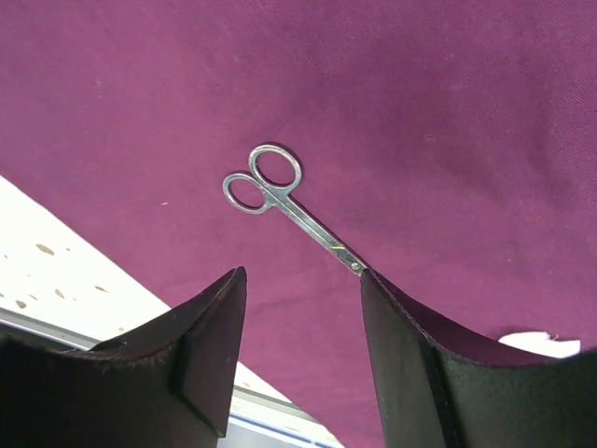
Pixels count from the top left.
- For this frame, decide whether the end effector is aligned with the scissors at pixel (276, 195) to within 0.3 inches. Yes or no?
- no
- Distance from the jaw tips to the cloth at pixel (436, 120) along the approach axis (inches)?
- It's 1.8 inches.
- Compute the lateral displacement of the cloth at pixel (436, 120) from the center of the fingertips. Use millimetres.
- Approximately 54 millimetres right.
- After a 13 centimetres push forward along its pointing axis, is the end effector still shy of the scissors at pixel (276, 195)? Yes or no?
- no
